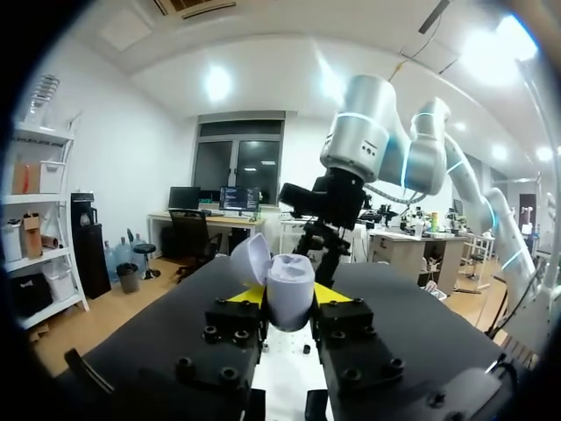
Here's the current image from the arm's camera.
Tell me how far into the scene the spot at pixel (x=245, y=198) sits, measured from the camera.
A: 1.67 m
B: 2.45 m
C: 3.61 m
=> B
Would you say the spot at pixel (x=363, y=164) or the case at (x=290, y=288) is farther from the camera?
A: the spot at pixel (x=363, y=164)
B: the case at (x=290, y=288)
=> A
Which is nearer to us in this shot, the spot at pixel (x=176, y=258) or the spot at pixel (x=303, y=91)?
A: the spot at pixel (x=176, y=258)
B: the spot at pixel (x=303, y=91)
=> B
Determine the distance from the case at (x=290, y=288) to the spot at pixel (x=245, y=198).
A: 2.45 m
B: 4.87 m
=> A
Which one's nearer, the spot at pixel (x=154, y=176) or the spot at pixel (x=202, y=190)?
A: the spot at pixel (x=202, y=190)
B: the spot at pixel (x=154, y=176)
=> B
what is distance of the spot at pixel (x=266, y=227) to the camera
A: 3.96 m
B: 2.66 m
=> B
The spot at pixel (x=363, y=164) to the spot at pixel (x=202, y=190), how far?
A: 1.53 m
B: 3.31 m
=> B
